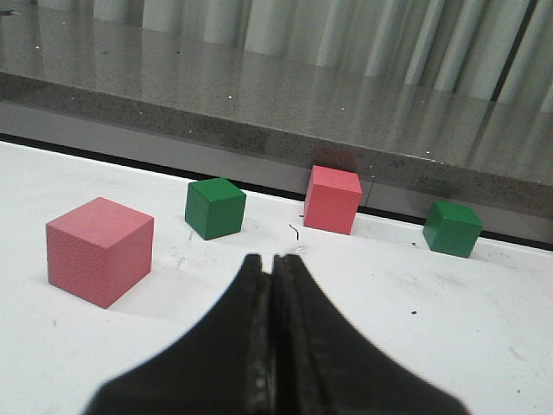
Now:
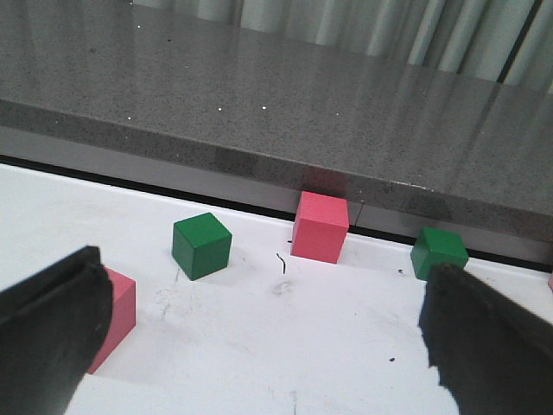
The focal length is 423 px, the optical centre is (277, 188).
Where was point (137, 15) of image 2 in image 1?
[146, 35]
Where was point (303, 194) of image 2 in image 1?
[315, 167]
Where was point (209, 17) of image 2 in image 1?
[215, 41]
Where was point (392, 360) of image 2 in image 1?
[414, 313]
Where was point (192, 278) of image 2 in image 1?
[205, 238]
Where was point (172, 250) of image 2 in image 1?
[184, 215]
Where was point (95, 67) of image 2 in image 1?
[109, 62]
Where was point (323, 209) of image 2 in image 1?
[335, 179]
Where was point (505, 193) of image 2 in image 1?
[513, 170]
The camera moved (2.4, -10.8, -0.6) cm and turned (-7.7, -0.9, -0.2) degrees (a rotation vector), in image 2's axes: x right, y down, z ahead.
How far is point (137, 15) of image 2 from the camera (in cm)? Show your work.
Match in image 1: (146, 35)
Lens distortion: small
With the camera's turn undone = (146, 35) rotated by (7.7, 0.9, 0.2) degrees = (146, -33)
Parallax in y = -33 − 15 = -48 px
Pixels from centre = -33 − 188 = -221 px
Depth = (focal length × move down − pixels from centre × move ahead) / parallax = (423 × (-10.8) − (-221) × (-0.6)) / (-48) = (-4568.4 − 132.6) / (-48) = -4701 / (-48) = 97.9 cm
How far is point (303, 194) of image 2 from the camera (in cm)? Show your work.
Match in image 1: (315, 167)
Lens distortion: small
With the camera's turn undone = (315, 167) rotated by (7.7, 0.9, 0.2) degrees = (323, 109)
Parallax in y = 109 − 194 = -85 px
Pixels from centre = 109 − 188 = -79 px
Depth = (focal length × move down − pixels from centre × move ahead) / parallax = (423 × (-10.8) − (-79) × (-0.6)) / (-85) = (-4568.4 − 47.4) / (-85) = -4615.8 / (-85) = 54.3 cm
